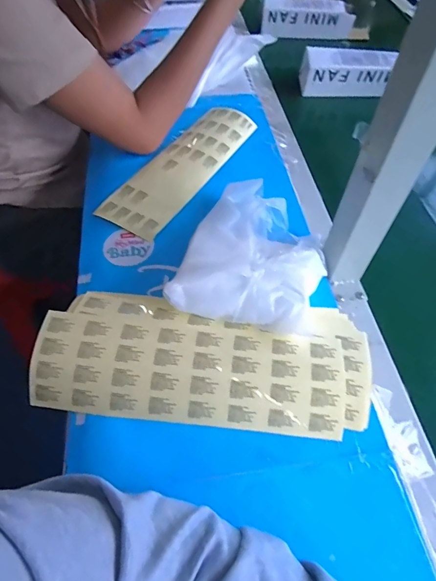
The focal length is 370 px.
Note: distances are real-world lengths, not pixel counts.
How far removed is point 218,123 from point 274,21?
1.423 ft

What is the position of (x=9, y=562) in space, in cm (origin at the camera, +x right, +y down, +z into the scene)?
(-9.6, 12.6, 17.2)

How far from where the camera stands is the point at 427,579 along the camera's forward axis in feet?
0.939

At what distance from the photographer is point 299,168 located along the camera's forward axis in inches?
22.71

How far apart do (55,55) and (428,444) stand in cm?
58.3

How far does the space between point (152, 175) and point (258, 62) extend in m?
0.403

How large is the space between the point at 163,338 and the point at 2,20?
1.229 ft

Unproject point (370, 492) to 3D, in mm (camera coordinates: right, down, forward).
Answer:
(131, 173, 319)

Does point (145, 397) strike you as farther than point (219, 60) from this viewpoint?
No

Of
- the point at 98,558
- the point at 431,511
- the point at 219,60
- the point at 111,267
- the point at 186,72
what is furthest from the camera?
the point at 219,60

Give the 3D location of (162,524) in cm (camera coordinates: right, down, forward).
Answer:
(-3.5, 14.8, 23.6)

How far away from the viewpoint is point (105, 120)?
20.03 inches

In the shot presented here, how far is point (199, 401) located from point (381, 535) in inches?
7.26

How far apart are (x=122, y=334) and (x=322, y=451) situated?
0.217 m

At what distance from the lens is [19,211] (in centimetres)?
65.3

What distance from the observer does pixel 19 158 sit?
56.7 centimetres

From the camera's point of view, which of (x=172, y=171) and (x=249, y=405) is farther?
(x=172, y=171)

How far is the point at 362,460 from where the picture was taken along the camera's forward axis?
1.089ft

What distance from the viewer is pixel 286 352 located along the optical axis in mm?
361

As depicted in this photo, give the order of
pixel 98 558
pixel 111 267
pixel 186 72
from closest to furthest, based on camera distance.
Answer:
pixel 98 558, pixel 111 267, pixel 186 72

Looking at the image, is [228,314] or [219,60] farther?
[219,60]

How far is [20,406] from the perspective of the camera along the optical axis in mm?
1572

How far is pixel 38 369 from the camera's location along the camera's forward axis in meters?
0.358
